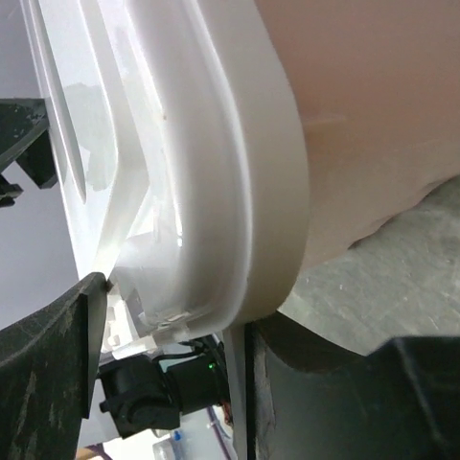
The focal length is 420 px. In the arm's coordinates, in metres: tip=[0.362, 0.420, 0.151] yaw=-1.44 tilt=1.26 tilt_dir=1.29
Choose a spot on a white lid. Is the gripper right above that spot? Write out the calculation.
White lid: pixel (178, 138)
Going straight down, the gripper lands at: (455, 221)
Gap right in the picture: about 0.051 m (measured parallel to the ground, though from here the point appears left of the landing spot)
Gap up in the picture: about 0.066 m
Picture right, in the arm's axes = (cos(yaw), sin(yaw)) = (cos(-1.44), sin(-1.44)) = (0.130, -0.991)
Picture up, in the arm's axes = (-sin(yaw), cos(yaw)) = (0.991, 0.130)
Move = gap right * picture right + gap up * picture up = 0.051 * (0.130, -0.991) + 0.066 * (0.991, 0.130) = (0.072, -0.042) m
New position = tip + move = (0.362, 0.420) + (0.072, -0.042) = (0.434, 0.378) m
Length of the move = sqrt(0.072^2 + (-0.042)^2) = 0.083 m
Lined up (within 0.02 m)? 0.083 >= 0.02, so no
